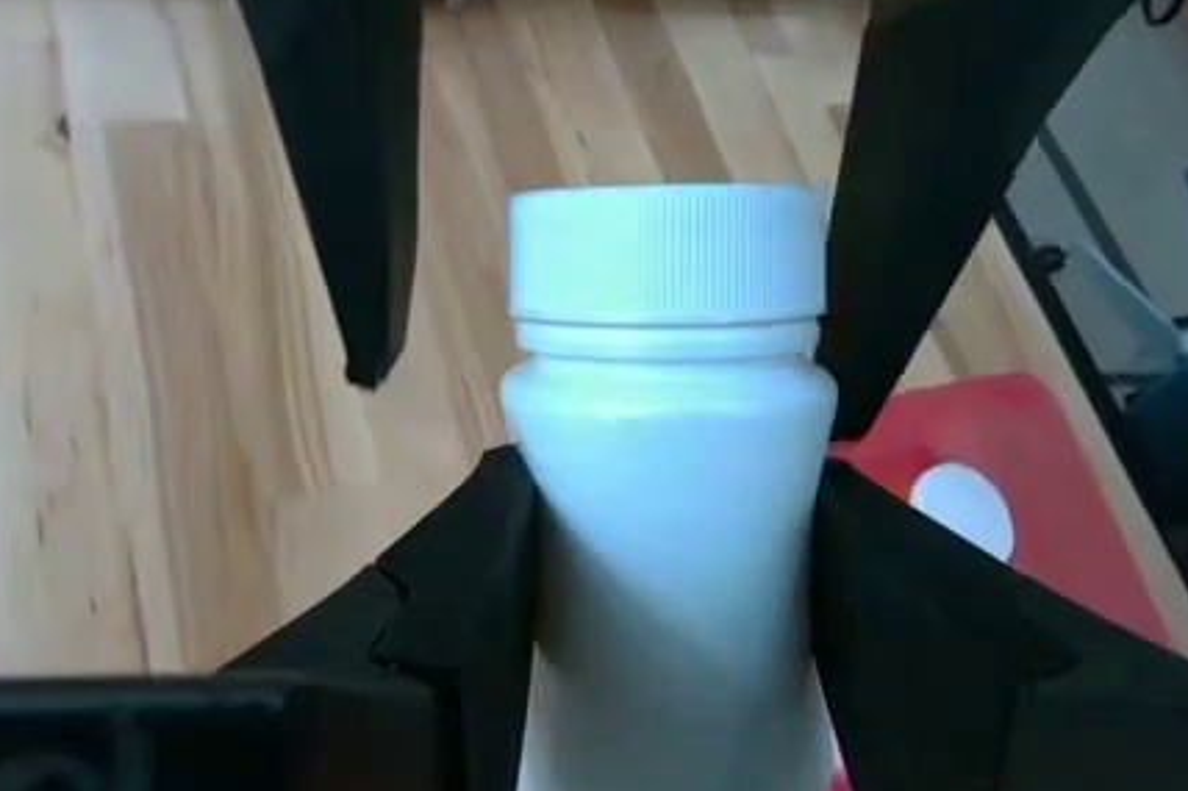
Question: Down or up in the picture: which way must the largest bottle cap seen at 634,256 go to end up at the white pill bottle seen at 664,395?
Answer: down

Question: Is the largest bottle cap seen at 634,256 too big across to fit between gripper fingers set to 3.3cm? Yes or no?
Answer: no

